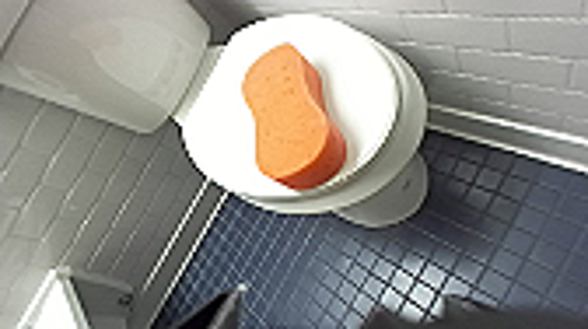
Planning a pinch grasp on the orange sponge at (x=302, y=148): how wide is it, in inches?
about 4.2 inches
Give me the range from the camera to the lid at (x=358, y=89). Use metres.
about 0.452 metres
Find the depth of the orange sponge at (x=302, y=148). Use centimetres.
about 39.1 centimetres
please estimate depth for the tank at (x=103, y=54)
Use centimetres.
about 64.2 centimetres
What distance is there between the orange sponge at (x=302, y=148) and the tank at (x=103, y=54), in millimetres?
about 525 millimetres
